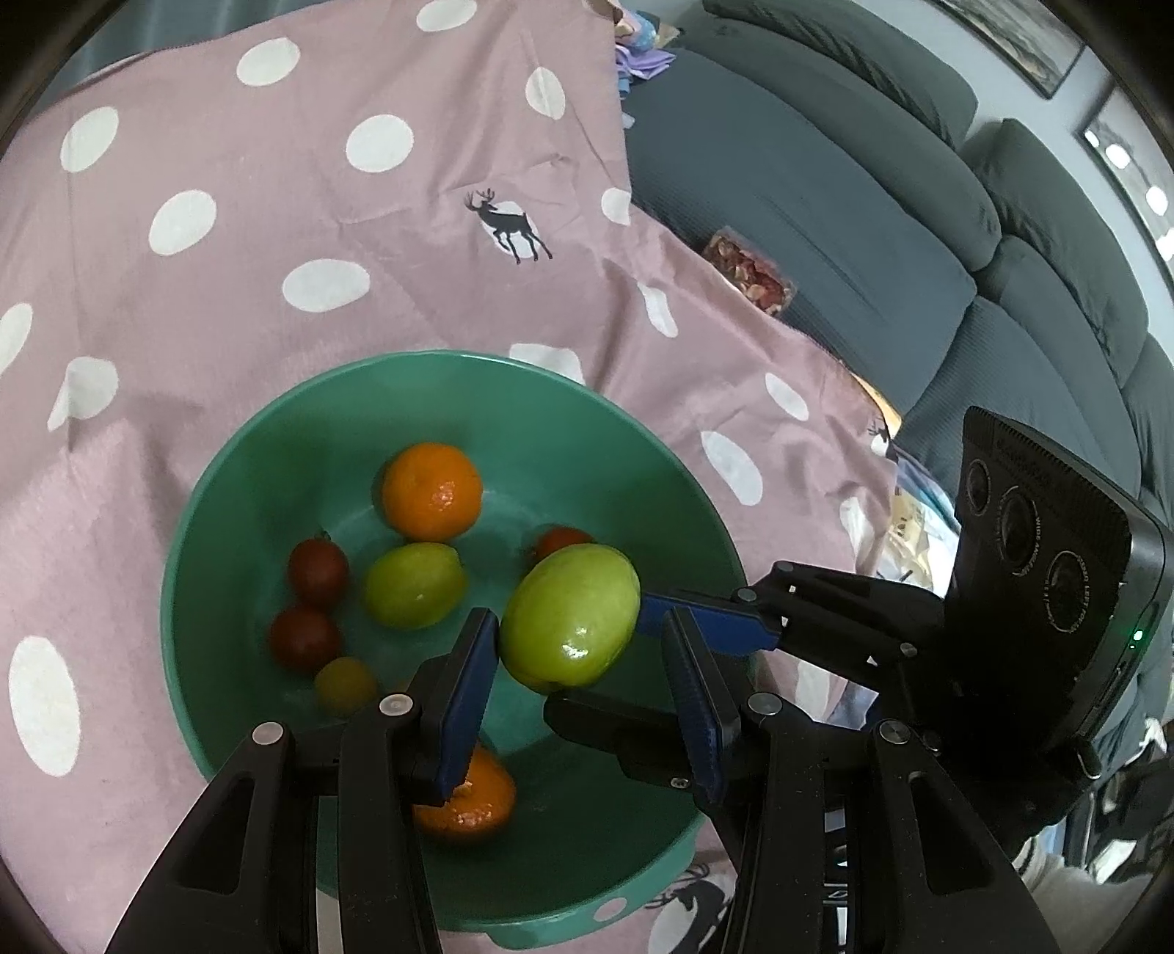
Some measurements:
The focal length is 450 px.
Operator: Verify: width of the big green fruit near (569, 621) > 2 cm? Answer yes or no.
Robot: Yes
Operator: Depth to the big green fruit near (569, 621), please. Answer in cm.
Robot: Roughly 10.8 cm
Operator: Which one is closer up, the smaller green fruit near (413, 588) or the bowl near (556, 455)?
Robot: The smaller green fruit
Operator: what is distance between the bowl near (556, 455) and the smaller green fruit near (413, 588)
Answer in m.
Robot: Roughly 0.090 m
